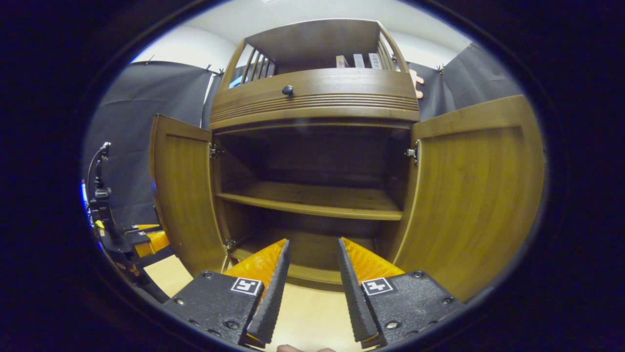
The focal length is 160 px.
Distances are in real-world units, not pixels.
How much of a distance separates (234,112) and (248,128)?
13 mm

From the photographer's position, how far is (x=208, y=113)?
19.1 centimetres

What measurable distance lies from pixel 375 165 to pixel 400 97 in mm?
86

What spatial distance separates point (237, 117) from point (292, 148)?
82mm

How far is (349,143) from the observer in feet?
0.420

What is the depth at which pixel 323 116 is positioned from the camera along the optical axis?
0.167ft

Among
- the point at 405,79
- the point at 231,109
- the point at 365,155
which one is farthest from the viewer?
the point at 365,155

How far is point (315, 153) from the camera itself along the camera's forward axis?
0.451 ft

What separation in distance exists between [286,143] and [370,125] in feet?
0.343

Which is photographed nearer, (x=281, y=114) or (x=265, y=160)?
(x=281, y=114)

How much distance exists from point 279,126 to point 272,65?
150 millimetres

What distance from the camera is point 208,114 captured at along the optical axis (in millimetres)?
192

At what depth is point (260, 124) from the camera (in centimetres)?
6.0

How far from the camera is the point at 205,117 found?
193mm

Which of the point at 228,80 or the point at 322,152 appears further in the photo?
the point at 322,152

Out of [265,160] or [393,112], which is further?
[265,160]

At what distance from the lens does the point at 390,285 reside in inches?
0.57

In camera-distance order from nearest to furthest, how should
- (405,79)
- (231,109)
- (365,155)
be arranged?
1. (405,79)
2. (231,109)
3. (365,155)

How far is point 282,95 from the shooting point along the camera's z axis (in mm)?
54

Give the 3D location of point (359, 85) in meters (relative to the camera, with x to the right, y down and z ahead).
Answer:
(0.017, -0.040, 0.047)

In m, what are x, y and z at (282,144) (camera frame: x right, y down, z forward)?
(-0.030, -0.038, 0.143)

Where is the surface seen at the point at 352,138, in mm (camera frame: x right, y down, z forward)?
(34, -40, 127)
